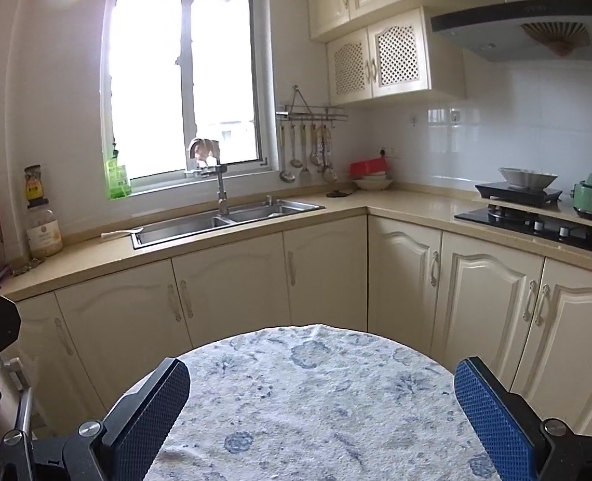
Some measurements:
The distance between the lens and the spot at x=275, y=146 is 1.75 metres.
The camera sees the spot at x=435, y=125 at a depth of 1.57 metres.
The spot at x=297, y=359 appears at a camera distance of 0.52 metres.
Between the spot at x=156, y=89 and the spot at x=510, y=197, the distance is 1.69 metres.
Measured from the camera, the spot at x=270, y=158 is 1.81 metres away.
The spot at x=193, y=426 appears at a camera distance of 0.38 metres.
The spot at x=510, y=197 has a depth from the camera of 0.92 metres.
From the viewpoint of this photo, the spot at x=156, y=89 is 1.44 metres away.
